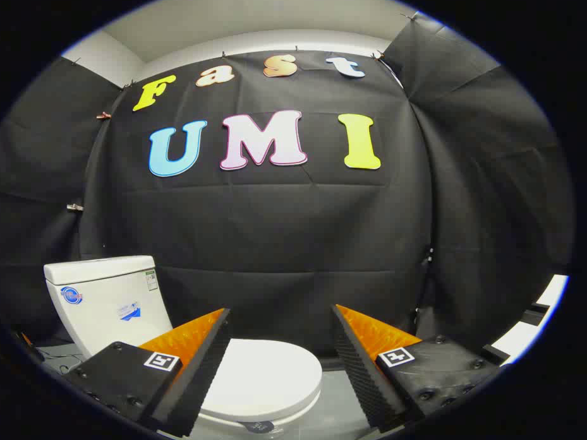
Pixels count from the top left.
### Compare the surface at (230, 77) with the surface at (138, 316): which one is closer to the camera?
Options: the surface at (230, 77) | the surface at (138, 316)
the surface at (138, 316)

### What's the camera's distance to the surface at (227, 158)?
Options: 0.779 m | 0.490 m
0.779 m

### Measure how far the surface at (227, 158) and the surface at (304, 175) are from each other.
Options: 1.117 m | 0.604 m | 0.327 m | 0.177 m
0.327 m

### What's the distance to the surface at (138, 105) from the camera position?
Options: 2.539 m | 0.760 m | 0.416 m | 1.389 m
0.760 m

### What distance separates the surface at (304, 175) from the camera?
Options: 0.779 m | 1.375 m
0.779 m

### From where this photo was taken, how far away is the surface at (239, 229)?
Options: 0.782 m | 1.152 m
0.782 m

